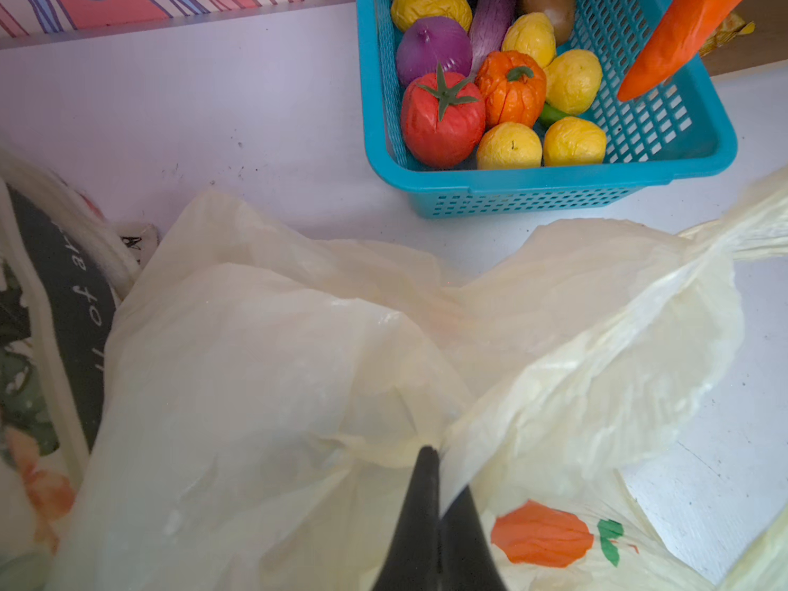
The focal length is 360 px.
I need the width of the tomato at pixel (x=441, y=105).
7.2 cm

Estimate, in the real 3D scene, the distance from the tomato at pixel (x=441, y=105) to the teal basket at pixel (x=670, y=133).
19.1 cm

